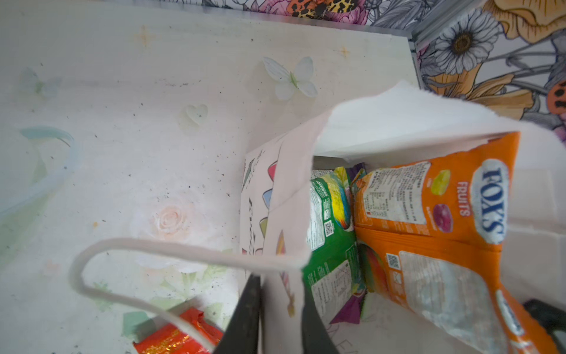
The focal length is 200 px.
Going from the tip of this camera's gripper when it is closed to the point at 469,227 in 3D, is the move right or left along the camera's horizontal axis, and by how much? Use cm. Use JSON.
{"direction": "right", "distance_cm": 12.3}

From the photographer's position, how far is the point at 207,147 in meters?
0.315

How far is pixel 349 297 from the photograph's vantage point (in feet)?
0.645

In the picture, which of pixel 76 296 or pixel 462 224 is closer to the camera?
pixel 462 224

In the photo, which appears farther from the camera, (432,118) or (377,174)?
(377,174)

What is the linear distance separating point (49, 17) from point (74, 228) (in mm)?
279

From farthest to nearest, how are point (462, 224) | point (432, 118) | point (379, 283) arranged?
1. point (379, 283)
2. point (462, 224)
3. point (432, 118)

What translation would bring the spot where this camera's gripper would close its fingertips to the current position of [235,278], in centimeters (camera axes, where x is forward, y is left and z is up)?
(20.4, 5.9, -10.1)

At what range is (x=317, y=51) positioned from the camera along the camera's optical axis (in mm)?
409

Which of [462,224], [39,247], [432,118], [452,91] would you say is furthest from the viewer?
[452,91]

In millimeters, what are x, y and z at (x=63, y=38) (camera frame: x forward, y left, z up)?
(279, 300, 174)

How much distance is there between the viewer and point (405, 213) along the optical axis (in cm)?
16.0

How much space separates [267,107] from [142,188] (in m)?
0.229

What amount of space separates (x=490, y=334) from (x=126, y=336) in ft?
1.178

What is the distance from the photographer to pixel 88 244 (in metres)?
0.253

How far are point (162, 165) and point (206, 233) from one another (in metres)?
0.113

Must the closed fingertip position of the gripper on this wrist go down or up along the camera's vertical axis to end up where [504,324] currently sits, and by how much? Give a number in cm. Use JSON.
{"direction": "down", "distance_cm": 3.0}

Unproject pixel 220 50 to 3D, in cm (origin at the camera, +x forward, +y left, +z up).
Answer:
(34.6, 9.7, 19.5)

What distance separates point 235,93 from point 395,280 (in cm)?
32.3

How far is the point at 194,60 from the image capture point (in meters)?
0.330

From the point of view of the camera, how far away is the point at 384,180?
0.610ft

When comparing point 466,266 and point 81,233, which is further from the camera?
point 81,233

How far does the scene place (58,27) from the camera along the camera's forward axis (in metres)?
0.280

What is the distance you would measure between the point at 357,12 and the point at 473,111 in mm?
467

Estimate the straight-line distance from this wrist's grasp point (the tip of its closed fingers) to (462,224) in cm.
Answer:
12.8

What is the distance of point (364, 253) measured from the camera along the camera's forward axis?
0.204 metres

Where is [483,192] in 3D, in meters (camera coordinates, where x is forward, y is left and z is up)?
(0.121, -0.126, -0.013)
